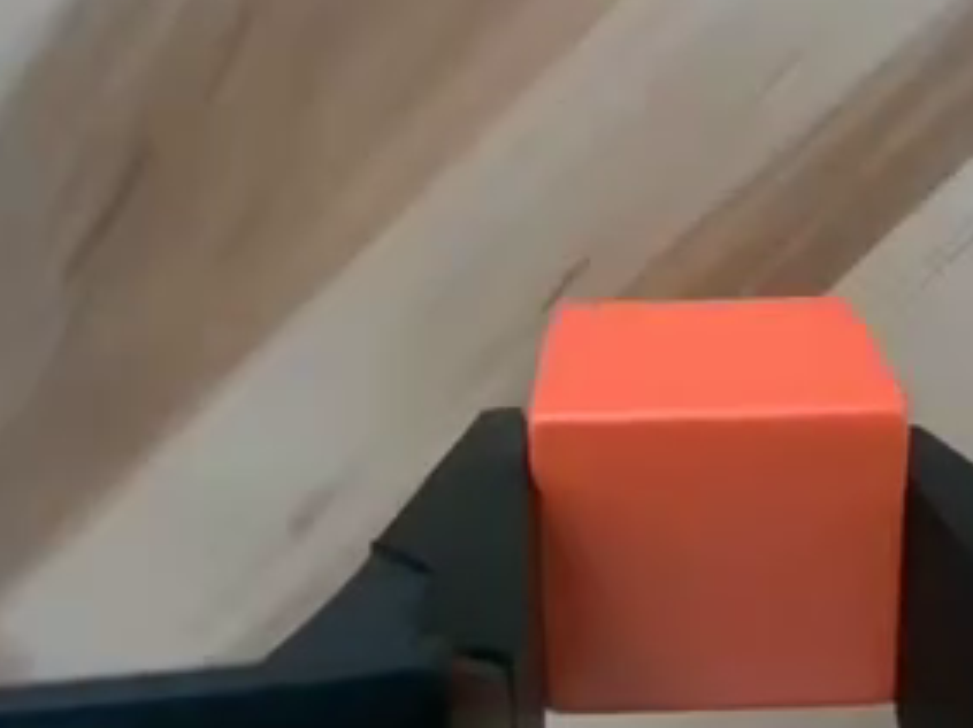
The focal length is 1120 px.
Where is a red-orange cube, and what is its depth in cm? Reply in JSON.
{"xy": [719, 405], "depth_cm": 8.9}
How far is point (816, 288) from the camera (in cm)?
13.5
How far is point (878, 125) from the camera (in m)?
0.132
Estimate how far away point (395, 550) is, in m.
0.080
